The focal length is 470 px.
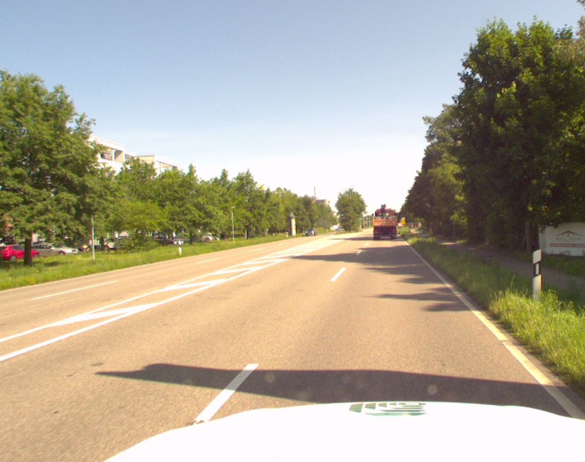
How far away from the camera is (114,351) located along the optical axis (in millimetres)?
6552

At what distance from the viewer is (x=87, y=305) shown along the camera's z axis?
11168 millimetres

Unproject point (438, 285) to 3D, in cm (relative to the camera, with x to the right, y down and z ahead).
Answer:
(360, 132, 1113)

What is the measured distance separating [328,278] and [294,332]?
274 inches

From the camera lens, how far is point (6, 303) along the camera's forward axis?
13.4 meters

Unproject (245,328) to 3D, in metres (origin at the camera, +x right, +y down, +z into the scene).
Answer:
(-0.62, 1.43, 7.31)

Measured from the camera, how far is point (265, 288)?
1217 cm

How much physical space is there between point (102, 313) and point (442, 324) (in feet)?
20.5

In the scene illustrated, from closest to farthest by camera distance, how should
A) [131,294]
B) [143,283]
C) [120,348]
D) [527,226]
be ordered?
[120,348], [131,294], [143,283], [527,226]

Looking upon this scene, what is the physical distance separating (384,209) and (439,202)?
723 cm

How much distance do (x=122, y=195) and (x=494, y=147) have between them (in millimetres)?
46718

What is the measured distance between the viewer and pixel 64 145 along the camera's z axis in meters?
31.3

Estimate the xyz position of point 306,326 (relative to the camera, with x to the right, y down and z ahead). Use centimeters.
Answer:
(28, 141, 722)

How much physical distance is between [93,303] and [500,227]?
19507mm

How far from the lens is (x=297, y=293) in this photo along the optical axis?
10909 mm

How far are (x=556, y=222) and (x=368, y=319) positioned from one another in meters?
13.9

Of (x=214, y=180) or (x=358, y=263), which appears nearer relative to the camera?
(x=358, y=263)

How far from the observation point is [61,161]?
32.8m

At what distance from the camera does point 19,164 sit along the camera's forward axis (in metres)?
31.1

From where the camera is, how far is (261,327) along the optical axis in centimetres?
741

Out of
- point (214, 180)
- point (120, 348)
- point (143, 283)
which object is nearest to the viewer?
point (120, 348)

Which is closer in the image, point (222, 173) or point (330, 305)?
point (330, 305)

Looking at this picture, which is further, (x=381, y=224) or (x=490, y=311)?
(x=381, y=224)
